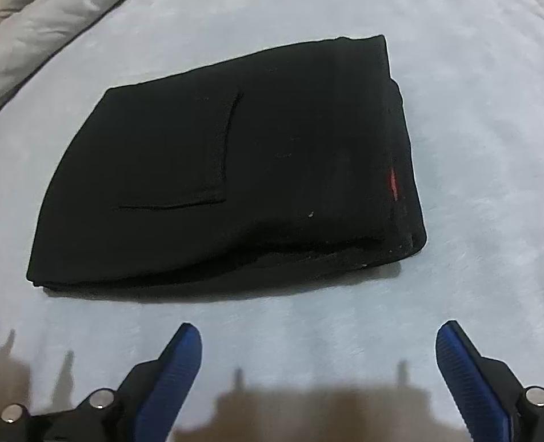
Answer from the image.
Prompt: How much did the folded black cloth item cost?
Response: I can't tell its price from the photo.

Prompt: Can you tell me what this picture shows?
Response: A folded black garment or cloth with a stitched pocket-like outline lies on a pale, light grey surface, with two dark gripper fingers reaching in from the bottom corners.

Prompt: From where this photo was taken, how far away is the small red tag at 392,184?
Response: The depth is 161 millimeters.

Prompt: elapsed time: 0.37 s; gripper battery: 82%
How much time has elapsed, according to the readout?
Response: The elapsed time is 0.37 s.

